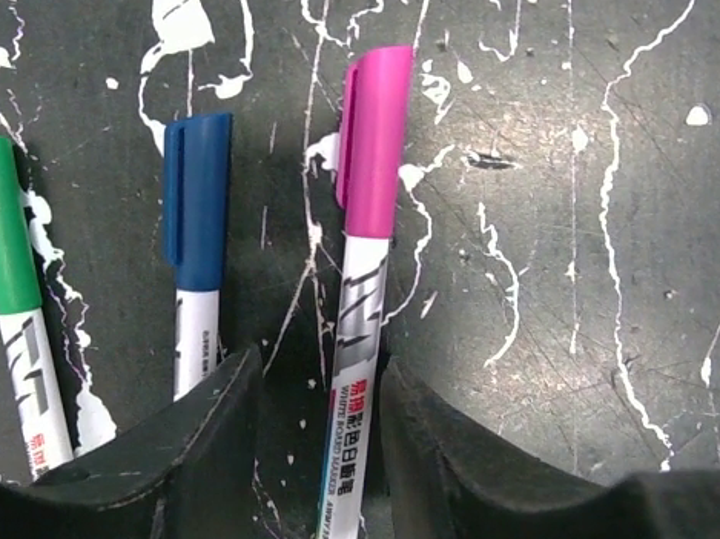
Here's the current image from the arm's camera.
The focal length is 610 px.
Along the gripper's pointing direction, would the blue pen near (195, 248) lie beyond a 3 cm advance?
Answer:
nope
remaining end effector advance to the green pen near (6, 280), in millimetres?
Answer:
about 12 mm
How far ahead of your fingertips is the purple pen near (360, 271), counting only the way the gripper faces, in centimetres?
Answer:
about 1.1 cm
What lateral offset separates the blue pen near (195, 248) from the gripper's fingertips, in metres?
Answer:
left: 0.028 m
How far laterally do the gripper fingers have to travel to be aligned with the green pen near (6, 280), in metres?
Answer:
left: 0.075 m
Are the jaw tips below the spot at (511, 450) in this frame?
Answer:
nope
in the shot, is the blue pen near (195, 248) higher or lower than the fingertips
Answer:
higher
